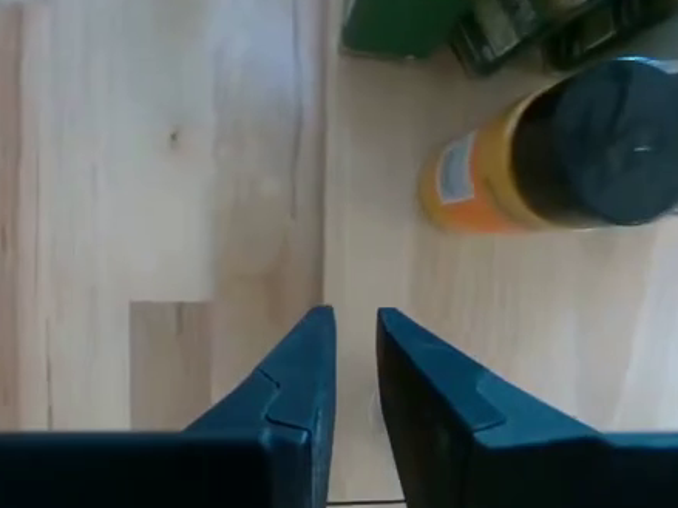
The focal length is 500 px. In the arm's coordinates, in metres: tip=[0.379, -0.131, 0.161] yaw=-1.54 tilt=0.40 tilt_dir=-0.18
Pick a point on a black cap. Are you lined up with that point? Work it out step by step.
Black cap: at (632, 136)
Going straight down, the gripper lands at: (302, 285)
Gap right in the image ≈ 0.074 m
Gap up in the image ≈ 0.047 m
Image right, in the arm's axes = (cos(yaw), sin(yaw)) = (cos(-1.54), sin(-1.54)) = (0.031, -1.000)
Image up, in the arm's axes = (-sin(yaw), cos(yaw)) = (1.000, 0.031)
Move = gap right * image right + gap up * image up = 0.074 * (0.031, -1.000) + 0.047 * (1.000, 0.031) = (0.049, -0.073) m
Target = tip + move = (0.379, -0.131) + (0.049, -0.073) = (0.428, -0.204) m
Length of the move = sqrt(0.049^2 + (-0.073)^2) = 0.088 m
Lined up (within 0.02 m)? 0.088 >= 0.02, so no
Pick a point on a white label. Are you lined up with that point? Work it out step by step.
White label: at (453, 164)
Going straight down, the gripper lands at: (302, 285)
Gap right in the image ≈ 0.053 m
Gap up in the image ≈ 0.051 m
Image right, in the arm's axes = (cos(yaw), sin(yaw)) = (cos(-1.54), sin(-1.54)) = (0.031, -1.000)
Image up, in the arm's axes = (-sin(yaw), cos(yaw)) = (1.000, 0.031)
Move = gap right * image right + gap up * image up = 0.053 * (0.031, -1.000) + 0.051 * (1.000, 0.031) = (0.053, -0.051) m
Target = tip + move = (0.379, -0.131) + (0.053, -0.051) = (0.432, -0.182) m
Length of the move = sqrt(0.053^2 + (-0.051)^2) = 0.074 m
Lined up (within 0.02 m)? 0.074 >= 0.02, so no
